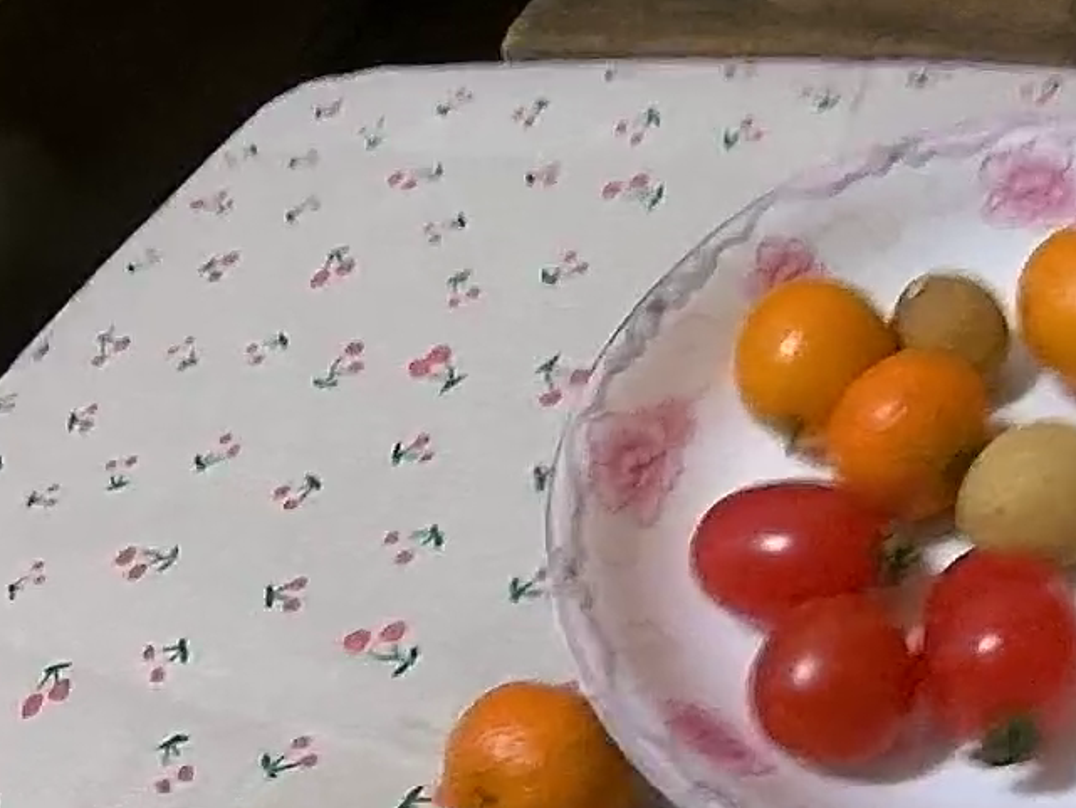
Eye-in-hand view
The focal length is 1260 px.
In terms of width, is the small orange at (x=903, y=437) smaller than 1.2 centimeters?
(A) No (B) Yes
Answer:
A
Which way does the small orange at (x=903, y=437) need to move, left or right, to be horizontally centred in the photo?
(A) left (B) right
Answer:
A
